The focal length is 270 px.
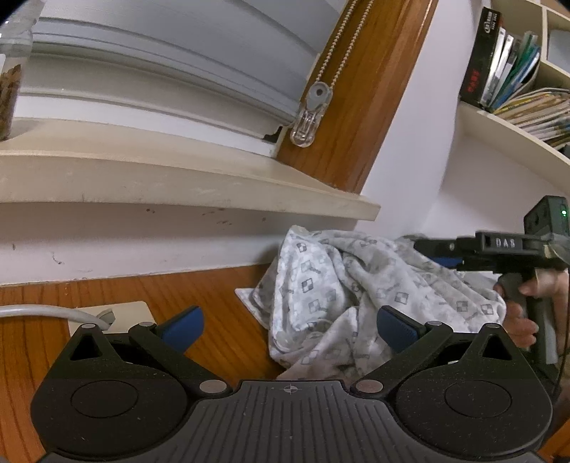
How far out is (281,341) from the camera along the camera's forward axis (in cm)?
19.3

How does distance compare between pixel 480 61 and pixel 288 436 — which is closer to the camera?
pixel 288 436

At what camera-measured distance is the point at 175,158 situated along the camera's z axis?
165mm

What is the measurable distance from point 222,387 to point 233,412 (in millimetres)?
11

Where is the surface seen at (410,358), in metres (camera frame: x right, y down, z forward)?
(0.037, 0.036, 0.071)

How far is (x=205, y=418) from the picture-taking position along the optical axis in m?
0.048

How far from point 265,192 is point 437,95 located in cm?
50.2

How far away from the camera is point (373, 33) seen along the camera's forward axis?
0.264m

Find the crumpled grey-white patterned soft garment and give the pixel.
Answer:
[356, 296]

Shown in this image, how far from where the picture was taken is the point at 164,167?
0.464ft

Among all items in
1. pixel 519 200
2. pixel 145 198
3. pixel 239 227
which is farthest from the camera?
pixel 519 200

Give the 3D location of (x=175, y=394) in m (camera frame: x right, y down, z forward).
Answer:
(-0.029, 0.038, 0.054)

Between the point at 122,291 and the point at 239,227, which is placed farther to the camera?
the point at 239,227

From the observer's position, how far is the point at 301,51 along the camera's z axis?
10.98 inches

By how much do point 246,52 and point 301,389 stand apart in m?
0.308

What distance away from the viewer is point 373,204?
0.379 metres

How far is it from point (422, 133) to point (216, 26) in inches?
18.11

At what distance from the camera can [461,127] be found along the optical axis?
0.657 meters
